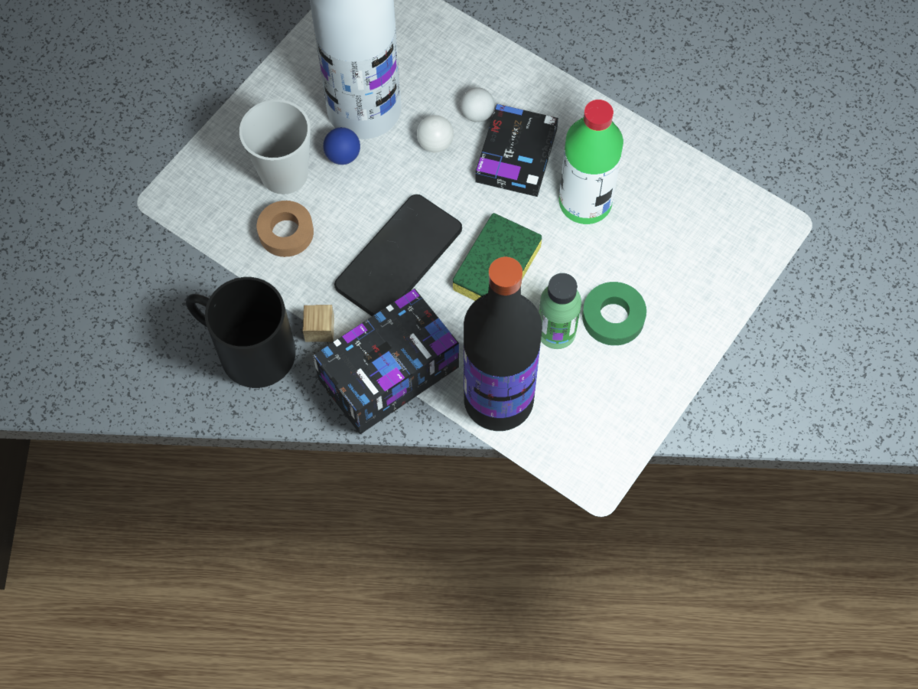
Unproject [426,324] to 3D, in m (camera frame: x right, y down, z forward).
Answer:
(-0.034, -0.021, 1.539)

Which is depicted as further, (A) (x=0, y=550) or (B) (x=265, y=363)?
(A) (x=0, y=550)

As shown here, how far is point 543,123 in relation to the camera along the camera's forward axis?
1.687 m

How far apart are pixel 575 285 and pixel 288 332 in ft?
1.000

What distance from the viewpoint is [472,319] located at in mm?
1388

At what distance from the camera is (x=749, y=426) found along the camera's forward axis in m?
1.563

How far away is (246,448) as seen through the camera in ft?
7.422

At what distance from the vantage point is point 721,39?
5.795 ft

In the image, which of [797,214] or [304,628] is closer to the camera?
[797,214]

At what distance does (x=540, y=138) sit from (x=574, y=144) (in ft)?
0.462

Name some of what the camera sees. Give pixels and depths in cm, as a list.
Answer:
- sponge [492, 247]: 162.2 cm
- box [387, 360]: 152.2 cm

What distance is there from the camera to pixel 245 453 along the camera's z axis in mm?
2259

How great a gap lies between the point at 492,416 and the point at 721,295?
1.002ft

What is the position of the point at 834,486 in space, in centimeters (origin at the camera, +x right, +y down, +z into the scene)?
(57.4, 21.7, 223.3)

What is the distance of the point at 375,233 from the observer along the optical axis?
1660mm

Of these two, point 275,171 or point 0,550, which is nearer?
point 275,171

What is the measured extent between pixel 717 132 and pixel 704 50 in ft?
0.379

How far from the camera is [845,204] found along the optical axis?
1673 millimetres
